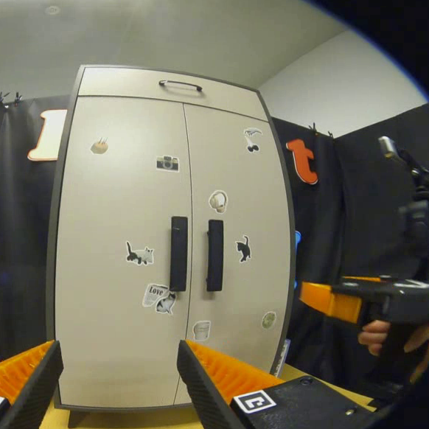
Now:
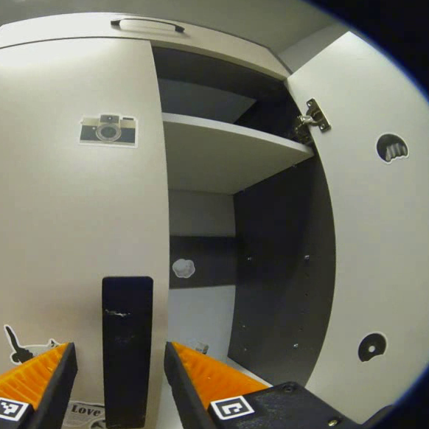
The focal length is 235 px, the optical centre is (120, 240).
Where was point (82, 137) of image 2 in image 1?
[157, 166]
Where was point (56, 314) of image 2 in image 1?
[149, 235]
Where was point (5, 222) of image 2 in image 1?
[128, 198]
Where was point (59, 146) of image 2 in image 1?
[148, 169]
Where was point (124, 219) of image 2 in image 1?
[175, 199]
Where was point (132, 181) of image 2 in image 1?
[177, 185]
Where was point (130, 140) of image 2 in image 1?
[176, 168]
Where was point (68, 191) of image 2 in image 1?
[154, 188]
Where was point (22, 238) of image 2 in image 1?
[136, 205]
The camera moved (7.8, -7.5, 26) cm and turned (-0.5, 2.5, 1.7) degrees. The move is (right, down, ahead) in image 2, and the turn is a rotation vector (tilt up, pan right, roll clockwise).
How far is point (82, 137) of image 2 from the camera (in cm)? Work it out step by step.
Match in image 1: (157, 166)
Lens distortion: too large to triangulate
Depth ≈ 16.8 cm
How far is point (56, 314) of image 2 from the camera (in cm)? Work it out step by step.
Match in image 1: (149, 235)
Lens distortion: too large to triangulate
Depth ≈ 15.5 cm
